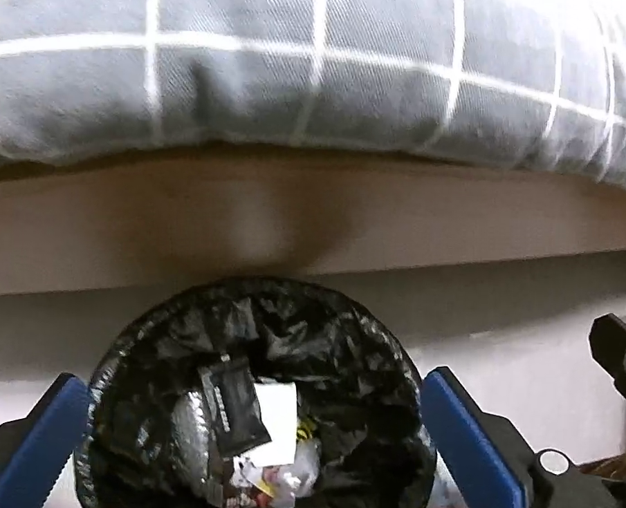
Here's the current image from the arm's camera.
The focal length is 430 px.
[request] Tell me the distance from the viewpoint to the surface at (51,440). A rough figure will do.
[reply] 3 in
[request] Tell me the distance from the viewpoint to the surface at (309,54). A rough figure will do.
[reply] 4 in
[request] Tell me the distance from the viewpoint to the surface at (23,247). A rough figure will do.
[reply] 8 in
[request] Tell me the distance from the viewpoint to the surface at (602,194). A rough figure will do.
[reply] 11 in
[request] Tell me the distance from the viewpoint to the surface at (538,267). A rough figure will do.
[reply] 30 in
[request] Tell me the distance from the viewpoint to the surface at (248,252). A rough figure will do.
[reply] 11 in
